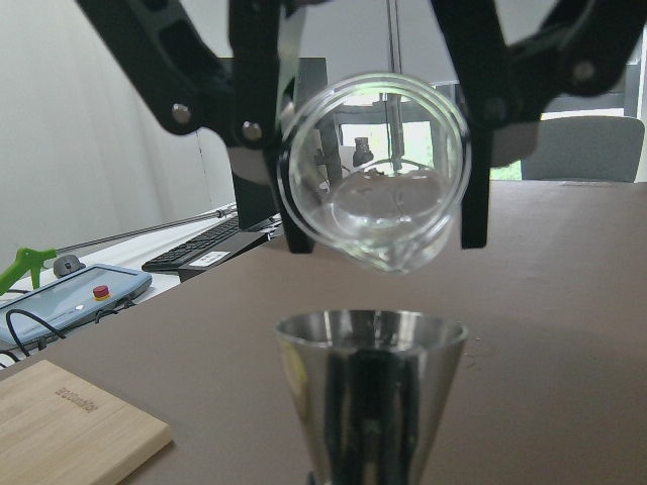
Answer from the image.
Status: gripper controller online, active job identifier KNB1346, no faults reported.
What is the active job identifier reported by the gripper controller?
The active job identifier is KNB1346.
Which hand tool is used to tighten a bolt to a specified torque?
A torque wrench
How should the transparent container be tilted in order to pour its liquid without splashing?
Slowly and gradually
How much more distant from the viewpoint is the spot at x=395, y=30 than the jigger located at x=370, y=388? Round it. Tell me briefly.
The spot at x=395, y=30 sits 110 centimeters further back.
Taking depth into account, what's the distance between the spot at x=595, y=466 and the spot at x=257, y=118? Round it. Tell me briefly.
roughly 35 centimeters
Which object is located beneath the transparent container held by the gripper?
A shiny metal cup
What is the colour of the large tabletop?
Brown
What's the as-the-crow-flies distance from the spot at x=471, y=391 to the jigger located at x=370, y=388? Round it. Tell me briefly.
Estimated: 36 centimeters.
